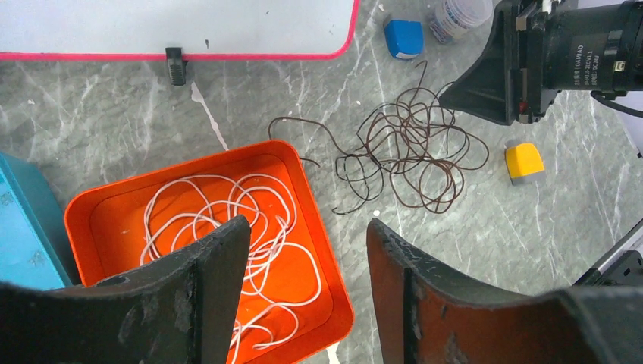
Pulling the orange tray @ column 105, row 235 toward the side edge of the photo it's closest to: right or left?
Left

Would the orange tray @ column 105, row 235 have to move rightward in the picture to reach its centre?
Yes

